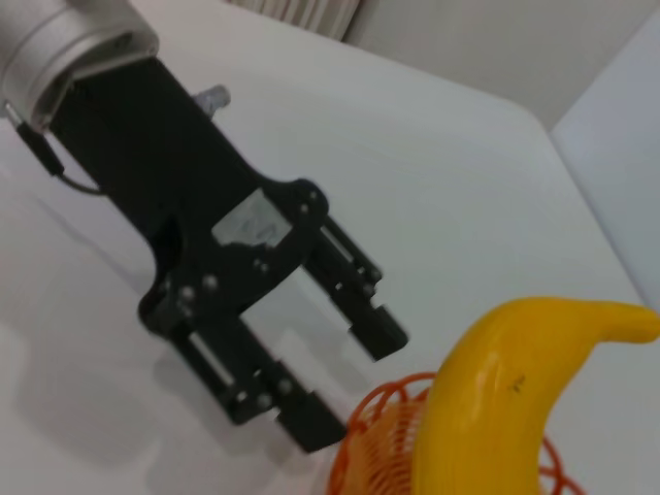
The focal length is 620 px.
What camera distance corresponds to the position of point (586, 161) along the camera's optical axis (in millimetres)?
573

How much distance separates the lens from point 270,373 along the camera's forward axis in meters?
0.20

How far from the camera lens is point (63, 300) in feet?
0.88

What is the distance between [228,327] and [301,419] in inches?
1.51

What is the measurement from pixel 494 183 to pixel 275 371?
1.111ft

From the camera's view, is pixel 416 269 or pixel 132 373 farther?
pixel 416 269

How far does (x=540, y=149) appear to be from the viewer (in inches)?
22.18

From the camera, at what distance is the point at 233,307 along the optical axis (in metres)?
0.20

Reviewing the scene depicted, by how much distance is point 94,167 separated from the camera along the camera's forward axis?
202 millimetres

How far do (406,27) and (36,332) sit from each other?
134.5 centimetres

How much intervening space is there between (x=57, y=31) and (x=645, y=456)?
1.170 ft

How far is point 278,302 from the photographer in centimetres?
31.7

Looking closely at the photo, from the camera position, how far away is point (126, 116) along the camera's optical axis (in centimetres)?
19.9

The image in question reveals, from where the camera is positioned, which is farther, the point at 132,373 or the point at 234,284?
the point at 132,373

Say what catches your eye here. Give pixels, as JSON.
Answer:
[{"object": "banana", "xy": [495, 414]}]

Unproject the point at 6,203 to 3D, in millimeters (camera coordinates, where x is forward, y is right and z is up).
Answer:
(289, -151, 21)

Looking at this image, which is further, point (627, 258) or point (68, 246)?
point (627, 258)

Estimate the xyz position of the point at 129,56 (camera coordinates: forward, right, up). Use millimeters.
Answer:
(205, -67, 63)
